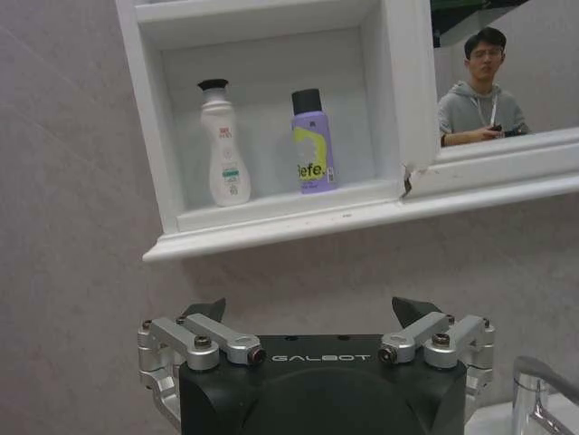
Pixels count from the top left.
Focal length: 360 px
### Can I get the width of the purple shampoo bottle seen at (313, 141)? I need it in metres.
0.042 metres.

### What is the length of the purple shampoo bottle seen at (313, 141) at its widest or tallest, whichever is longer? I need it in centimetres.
12.1 centimetres.

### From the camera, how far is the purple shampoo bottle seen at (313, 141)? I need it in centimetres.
41.8 centimetres.

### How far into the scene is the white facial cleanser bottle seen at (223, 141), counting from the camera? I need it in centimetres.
41.5 centimetres.

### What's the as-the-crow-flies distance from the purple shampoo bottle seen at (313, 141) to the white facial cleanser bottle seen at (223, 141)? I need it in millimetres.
106 millimetres.

